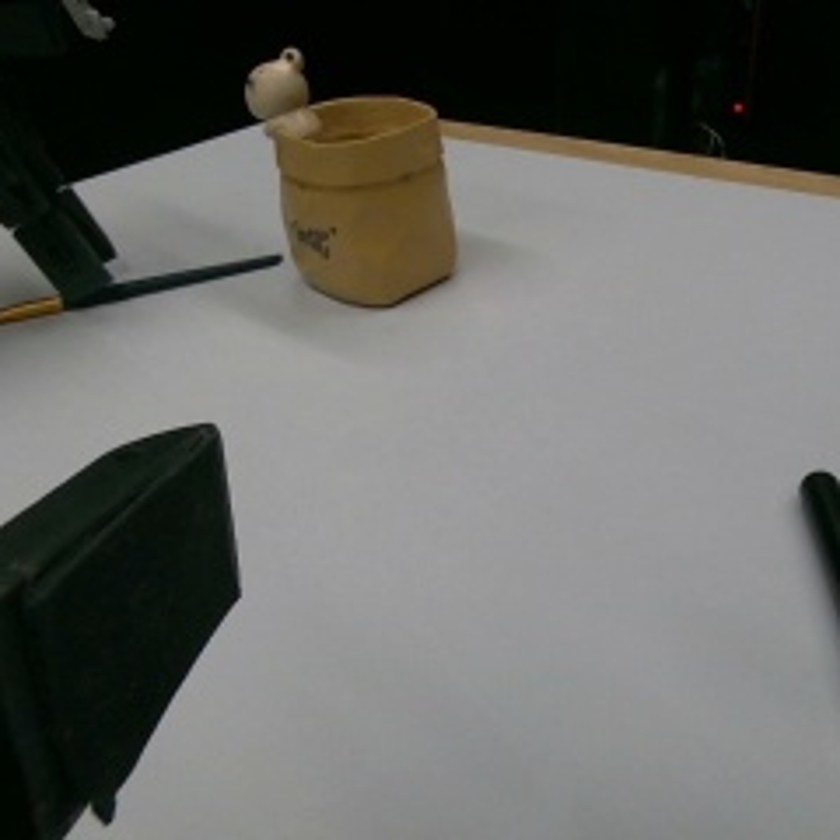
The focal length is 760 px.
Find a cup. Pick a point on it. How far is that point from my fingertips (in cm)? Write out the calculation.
Where the fingertips would meet: at (594, 464), depth ~ 11.2 cm
Cup: at (369, 208), depth ~ 32.6 cm
Ahead = object depth - fingertip depth = 32.6 - 11.2 = 21.4 cm
Right of the fingertips ~ -8.0 cm
Down from the fingertips ~ -9.7 cm
Straight-line distance = sqrt(ahead**2 + right**2 + down**2) = sqrt(21.4**2 + (-8.0)**2 + (-9.7)**2) = 24.8 cm
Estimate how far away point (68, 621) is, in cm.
6.0
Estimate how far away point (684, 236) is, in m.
0.401
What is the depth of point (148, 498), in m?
0.071
